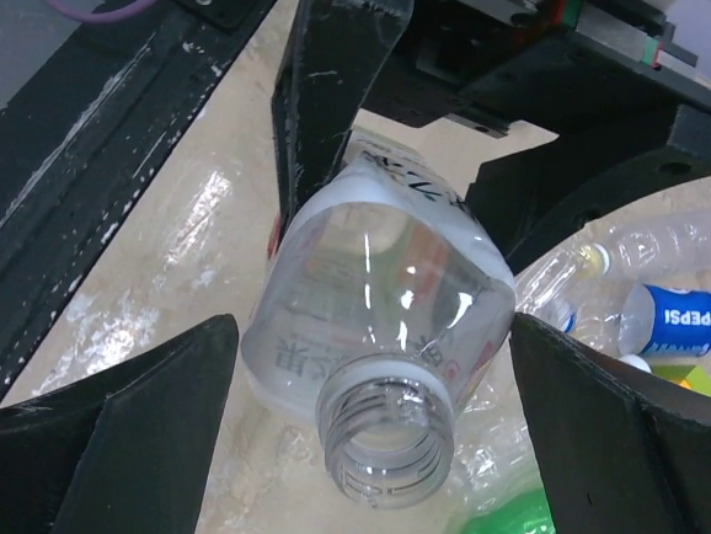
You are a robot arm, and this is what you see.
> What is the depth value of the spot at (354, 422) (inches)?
About 3.8 in
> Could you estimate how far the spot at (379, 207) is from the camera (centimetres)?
About 13.0 cm
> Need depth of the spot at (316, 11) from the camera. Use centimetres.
About 10.0 cm
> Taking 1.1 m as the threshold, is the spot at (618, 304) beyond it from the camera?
No
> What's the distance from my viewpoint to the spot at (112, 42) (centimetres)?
About 39.6 cm
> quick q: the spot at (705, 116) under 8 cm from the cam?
No
